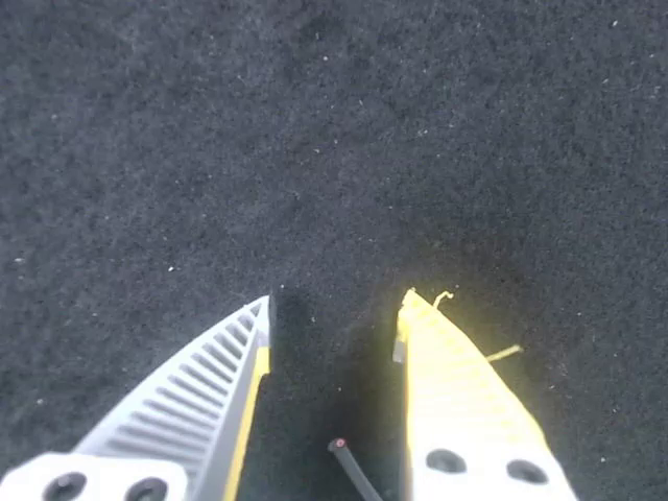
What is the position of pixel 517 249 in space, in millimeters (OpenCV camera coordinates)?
(62, 2, 151)

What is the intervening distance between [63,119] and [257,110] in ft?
0.164

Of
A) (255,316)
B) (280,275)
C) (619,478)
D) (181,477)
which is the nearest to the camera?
(181,477)

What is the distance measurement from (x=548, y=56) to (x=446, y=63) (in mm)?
36

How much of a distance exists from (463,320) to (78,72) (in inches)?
5.09

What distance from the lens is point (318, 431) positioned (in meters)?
0.134

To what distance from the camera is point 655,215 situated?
0.538 feet

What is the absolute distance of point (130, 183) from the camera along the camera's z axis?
0.127 meters

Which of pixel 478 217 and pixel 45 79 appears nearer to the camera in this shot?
pixel 45 79

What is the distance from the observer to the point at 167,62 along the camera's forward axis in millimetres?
128

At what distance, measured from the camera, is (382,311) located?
142 mm

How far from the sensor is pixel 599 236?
159mm

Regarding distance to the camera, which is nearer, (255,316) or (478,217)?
(255,316)

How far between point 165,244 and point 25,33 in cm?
6.4

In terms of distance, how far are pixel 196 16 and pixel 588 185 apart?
0.432 ft

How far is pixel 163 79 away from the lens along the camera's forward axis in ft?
0.420

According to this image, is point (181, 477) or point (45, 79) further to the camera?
point (45, 79)

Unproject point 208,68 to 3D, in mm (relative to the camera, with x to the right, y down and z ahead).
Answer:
(-31, -48, 130)

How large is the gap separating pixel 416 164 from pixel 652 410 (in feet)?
0.402

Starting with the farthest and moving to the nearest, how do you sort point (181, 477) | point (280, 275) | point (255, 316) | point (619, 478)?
point (619, 478) → point (280, 275) → point (255, 316) → point (181, 477)

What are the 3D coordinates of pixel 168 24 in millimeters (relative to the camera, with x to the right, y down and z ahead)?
(-41, -59, 128)

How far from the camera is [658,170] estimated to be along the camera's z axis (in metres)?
0.164

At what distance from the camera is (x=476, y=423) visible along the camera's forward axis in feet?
0.271
